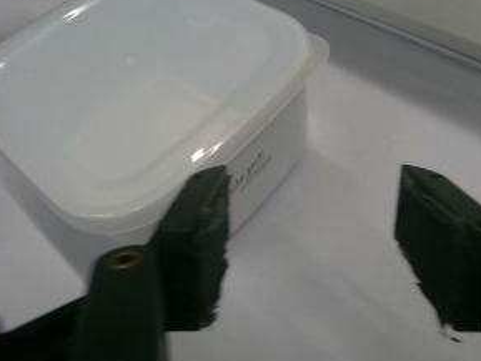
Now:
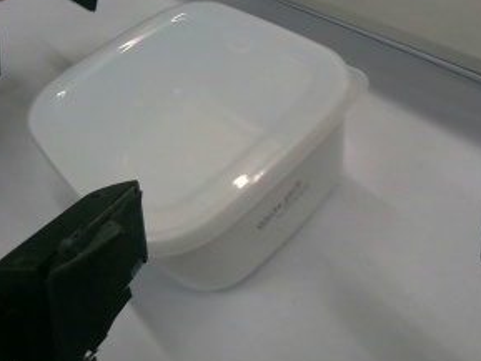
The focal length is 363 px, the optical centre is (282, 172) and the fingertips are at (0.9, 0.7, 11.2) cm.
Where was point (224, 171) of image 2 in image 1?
[180, 144]
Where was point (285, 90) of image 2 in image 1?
[243, 59]
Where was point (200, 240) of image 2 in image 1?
[157, 215]
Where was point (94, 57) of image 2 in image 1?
[33, 28]
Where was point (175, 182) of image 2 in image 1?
[128, 156]
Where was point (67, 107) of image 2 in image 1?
[8, 80]
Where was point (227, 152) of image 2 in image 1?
[183, 125]
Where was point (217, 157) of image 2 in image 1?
[171, 129]
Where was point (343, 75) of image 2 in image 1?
[304, 43]
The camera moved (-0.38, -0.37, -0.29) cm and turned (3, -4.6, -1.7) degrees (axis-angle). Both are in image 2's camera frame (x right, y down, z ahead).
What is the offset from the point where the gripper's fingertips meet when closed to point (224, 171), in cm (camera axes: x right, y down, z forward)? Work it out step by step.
In image 1: (180, 144)
Lens distortion: small
With the camera's turn undone = (180, 144) rotated by (-3, 4.6, 1.7) degrees = (212, 161)
Shift in x = 212 − 224 = -12 px
Pixels from centre = 212 − 282 = -70 px
Depth = (focal length × move right − pixels from centre × move ahead) / shift = (363 × (-0.38) − (-70) × (-0.29)) / (-12) = (-137.94 − 20.3) / (-12) = -158.24 / (-12) = 13.2 cm
Right of the camera = (x − centre x) × depth / focal length = (224 − 282) × 13.2 / 363 = -2.1 cm
Down from the camera = (y − centre y) × depth / focal length = (171 − 172) × 13.2 / 363 = 0.0 cm
From the fingertips = (right, down, depth) − fingertips = (-2.1, 0.0, 13.2) − (0.9, 0.7, 11.2) = (-3.0, -0.7, 2.0) cm
Would the fingertips close on that exact spot? no
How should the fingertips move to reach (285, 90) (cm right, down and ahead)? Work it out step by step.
In image 1: (243, 59)
Lens distortion: small
With the camera's turn undone = (243, 59) rotated by (-3, 4.6, 1.7) degrees = (276, 79)
Shift in y = 79 − 90 = -11 px
Pixels from centre = 79 − 172 = -93 px
Depth = (focal length × move down − pixels from centre × move ahead) / shift = (363 × (-0.37) − (-93) × (-0.29)) / (-11) = (-134.31 − 26.97) / (-11) = -161.28 / (-11) = 14.7 cm
Right of the camera = (x − centre x) × depth / focal length = (285 − 282) × 14.7 / 363 = 0.1 cm
Down from the camera = (y − centre y) × depth / focal length = (90 − 172) × 14.7 / 363 = -3.3 cm
From the fingertips = (right, down, depth) − fingertips = (0.1, -3.3, 14.7) − (0.9, 0.7, 11.2) = (-0.8, -4.0, 3.5) cm
Would the fingertips close on that exact spot? no
